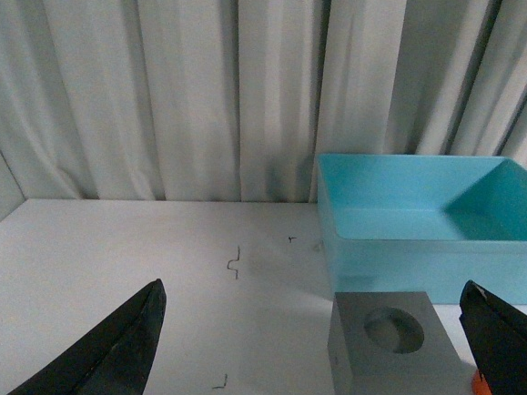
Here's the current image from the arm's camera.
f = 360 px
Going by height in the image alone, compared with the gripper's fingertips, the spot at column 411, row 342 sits lower.
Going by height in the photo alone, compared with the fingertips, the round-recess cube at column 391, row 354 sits lower.
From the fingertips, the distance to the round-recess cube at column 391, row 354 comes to 226 millimetres.
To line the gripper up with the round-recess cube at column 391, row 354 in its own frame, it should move 87 millimetres right and 175 millimetres down.
